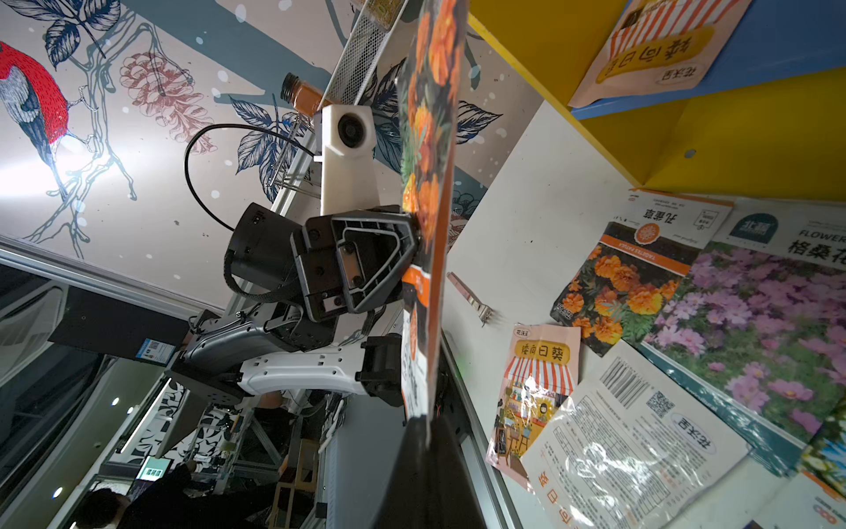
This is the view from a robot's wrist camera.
Assuming x increases rightward, does the glossy marigold-print seed packet at 618,292 have a larger x-coordinate than the image's centre pixel?
[1] yes
[2] no
[1] yes
Which side of the glossy marigold-print seed packet at 618,292 do I nudge, left or right, so it ends up closer to the middle of the image?
[1] right
[2] left
[1] right
If a function returns true when its first argument is farther from the camera, does `check(the glossy marigold-print seed packet at 618,292, the pink striped packet at 668,39)` return true?
[1] yes
[2] no
[1] yes
